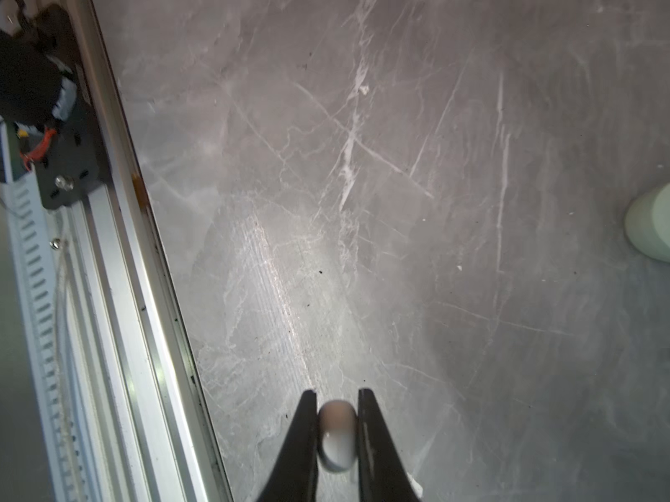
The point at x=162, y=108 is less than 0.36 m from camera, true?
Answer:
yes
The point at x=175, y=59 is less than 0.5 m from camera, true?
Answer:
yes
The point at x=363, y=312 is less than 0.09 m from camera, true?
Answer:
no
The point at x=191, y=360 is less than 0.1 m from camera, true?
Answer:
no
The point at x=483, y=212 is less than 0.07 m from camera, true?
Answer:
no
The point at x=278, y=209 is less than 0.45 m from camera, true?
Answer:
yes
